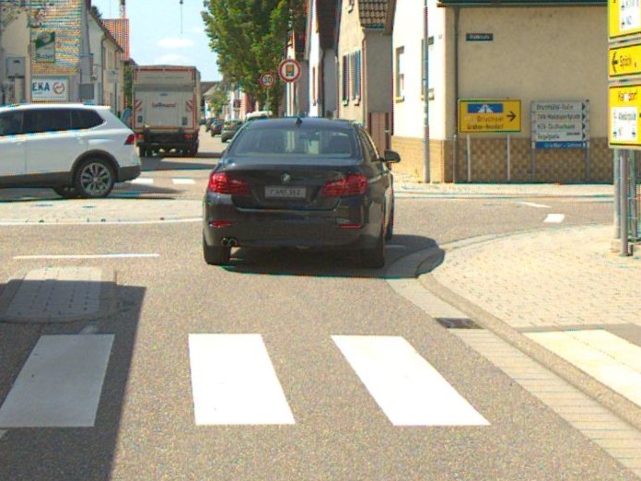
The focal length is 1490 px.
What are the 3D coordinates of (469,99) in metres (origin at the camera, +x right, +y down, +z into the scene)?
(3.24, -2.94, 32.36)

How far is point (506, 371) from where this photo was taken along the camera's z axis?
30.2 ft

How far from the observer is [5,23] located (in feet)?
185

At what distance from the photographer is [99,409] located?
787 cm

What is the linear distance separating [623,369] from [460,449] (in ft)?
7.62

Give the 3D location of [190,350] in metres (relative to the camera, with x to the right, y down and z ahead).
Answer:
(-0.85, 0.69, 9.85)

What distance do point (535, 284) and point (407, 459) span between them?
6797 mm

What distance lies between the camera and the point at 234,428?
7.39 metres

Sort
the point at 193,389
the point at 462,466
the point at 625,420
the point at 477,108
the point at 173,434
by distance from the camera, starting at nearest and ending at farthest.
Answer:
the point at 462,466, the point at 173,434, the point at 625,420, the point at 193,389, the point at 477,108

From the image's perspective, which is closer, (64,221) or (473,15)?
(64,221)

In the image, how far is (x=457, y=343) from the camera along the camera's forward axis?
33.6ft

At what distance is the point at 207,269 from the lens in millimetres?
14819

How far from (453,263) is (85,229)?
5.92m

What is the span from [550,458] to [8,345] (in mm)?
4343

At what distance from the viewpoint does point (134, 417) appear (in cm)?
764

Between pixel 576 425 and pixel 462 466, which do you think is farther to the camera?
pixel 576 425

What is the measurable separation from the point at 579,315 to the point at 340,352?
2.39 m

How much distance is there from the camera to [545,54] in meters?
32.6

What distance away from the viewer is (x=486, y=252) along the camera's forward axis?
16267 mm

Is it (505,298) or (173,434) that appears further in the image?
(505,298)

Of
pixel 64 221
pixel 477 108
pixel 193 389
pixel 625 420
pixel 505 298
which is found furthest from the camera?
pixel 477 108

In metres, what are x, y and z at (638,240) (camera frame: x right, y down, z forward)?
(3.51, -0.01, 16.49)

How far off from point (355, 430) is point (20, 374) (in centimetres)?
238
